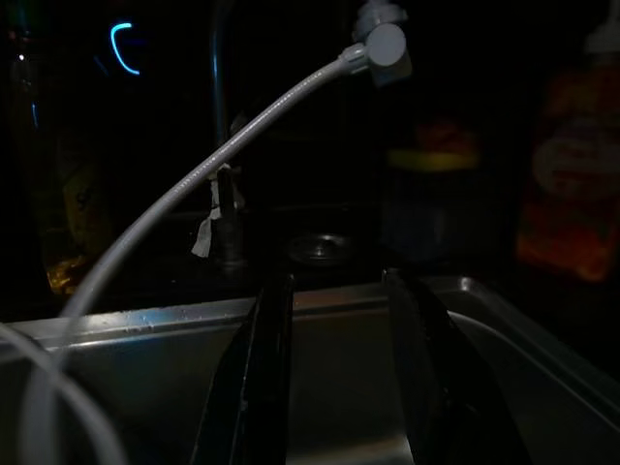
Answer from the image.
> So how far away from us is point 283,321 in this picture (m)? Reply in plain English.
Around 0.080 metres.
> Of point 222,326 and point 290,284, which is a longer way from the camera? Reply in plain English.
Looks like point 222,326.
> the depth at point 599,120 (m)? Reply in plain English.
0.329 metres, roughly.
